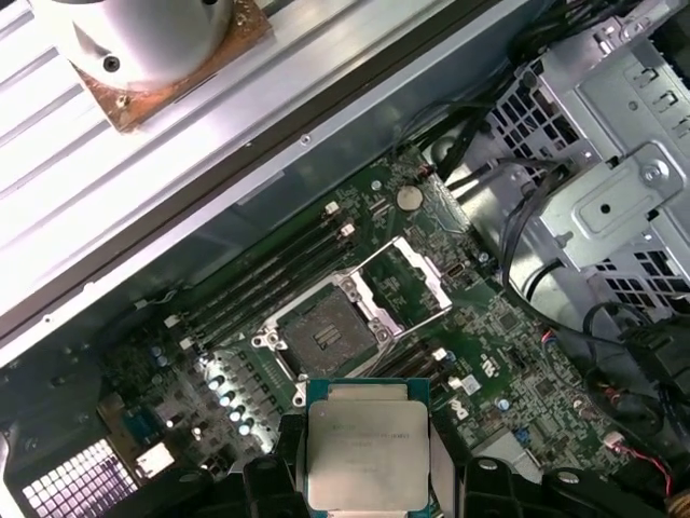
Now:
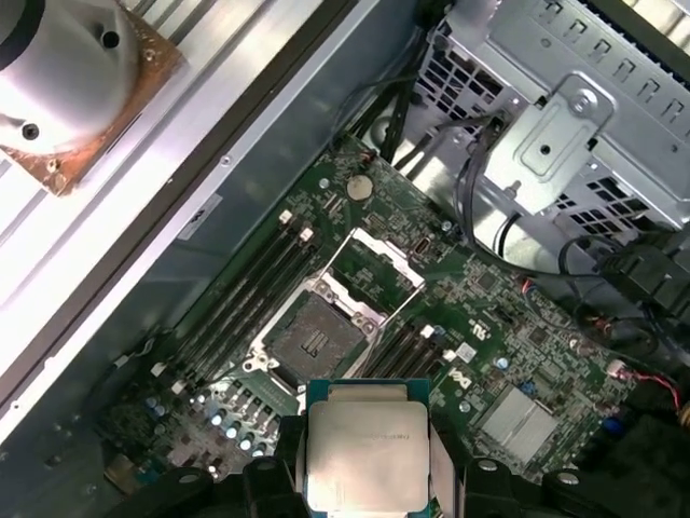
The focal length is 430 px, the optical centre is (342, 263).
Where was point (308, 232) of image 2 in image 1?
[350, 228]
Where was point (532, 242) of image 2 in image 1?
[561, 294]
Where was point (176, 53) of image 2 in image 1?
[266, 25]
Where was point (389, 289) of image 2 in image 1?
[412, 304]
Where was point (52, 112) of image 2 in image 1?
[135, 51]
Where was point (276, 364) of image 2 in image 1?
[284, 346]
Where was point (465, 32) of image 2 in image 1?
[556, 76]
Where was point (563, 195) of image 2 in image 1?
[607, 258]
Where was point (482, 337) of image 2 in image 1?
[490, 374]
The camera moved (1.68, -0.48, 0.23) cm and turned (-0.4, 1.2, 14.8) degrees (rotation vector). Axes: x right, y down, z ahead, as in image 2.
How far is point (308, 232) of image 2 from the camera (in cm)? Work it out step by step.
Match in image 1: (350, 228)
Lens distortion: small
With the camera's turn undone = (350, 228) rotated by (0.4, -1.2, -14.8) degrees = (331, 225)
Parallax in x = 331 - 308 = 23 px
Pixels from centre = 331 - 342 = -11 px
Depth = (focal length * move right - pixels from centre * move ahead) / parallax = (430 * 1.68 - (-11) * 0.23) / 23 = (722.4 - (-2.53)) / 23 = 724.93 / 23 = 31.5 cm
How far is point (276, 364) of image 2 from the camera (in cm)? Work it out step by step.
Match in image 1: (284, 346)
Lens distortion: small
With the camera's turn undone = (284, 346) rotated by (0.4, -1.2, -14.8) degrees = (298, 356)
Parallax in x = 298 - 276 = 22 px
Pixels from centre = 298 - 342 = -44 px
Depth = (focal length * move right - pixels from centre * move ahead) / parallax = (430 * 1.68 - (-44) * 0.23) / 22 = (722.4 - (-10.12)) / 22 = 732.52 / 22 = 33.3 cm
